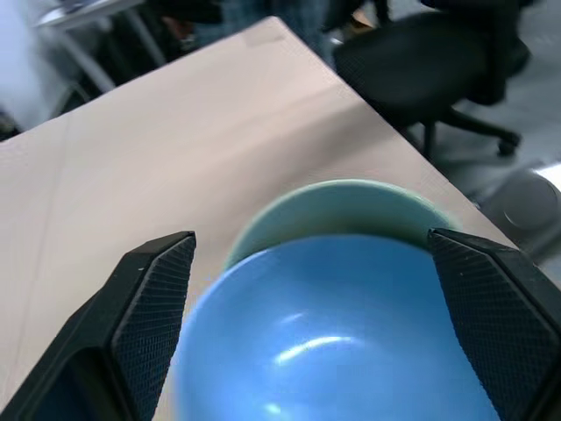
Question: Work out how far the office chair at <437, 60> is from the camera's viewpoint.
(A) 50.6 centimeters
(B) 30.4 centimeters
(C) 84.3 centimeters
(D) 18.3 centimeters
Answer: C

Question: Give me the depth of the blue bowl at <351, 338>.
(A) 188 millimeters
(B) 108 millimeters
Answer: A

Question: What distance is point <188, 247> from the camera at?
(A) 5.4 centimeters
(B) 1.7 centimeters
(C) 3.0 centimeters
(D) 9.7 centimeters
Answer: D

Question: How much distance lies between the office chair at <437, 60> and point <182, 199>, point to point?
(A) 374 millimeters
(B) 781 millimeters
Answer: B

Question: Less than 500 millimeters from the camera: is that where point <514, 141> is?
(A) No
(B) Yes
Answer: A

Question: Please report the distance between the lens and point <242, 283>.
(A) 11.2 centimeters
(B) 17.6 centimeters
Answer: B

